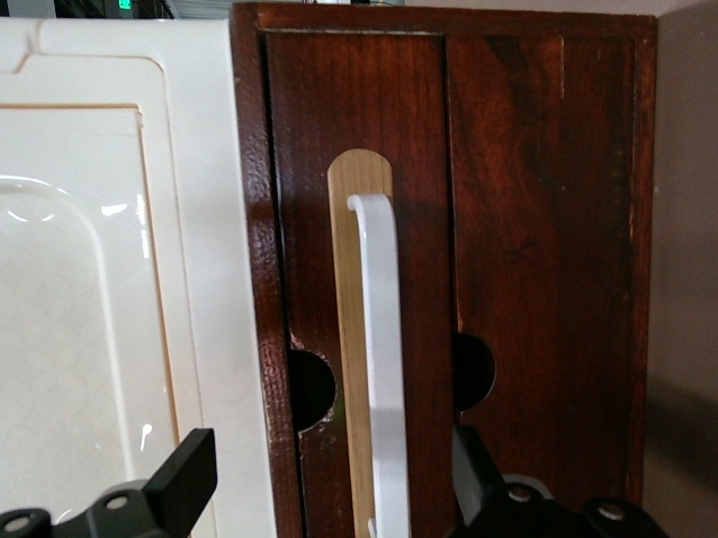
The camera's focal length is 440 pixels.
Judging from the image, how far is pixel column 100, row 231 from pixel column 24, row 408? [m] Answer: Best guess: 0.085 m.
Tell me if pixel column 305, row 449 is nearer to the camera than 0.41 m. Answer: yes
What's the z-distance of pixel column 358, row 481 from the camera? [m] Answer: It's 0.213 m away.
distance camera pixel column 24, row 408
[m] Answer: Around 0.190 m.
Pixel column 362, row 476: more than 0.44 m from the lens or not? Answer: no
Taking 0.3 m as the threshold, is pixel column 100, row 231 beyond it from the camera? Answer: no
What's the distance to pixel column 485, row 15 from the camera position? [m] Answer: Maybe 0.195 m.
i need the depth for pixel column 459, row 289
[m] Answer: I'd estimate 0.209 m.
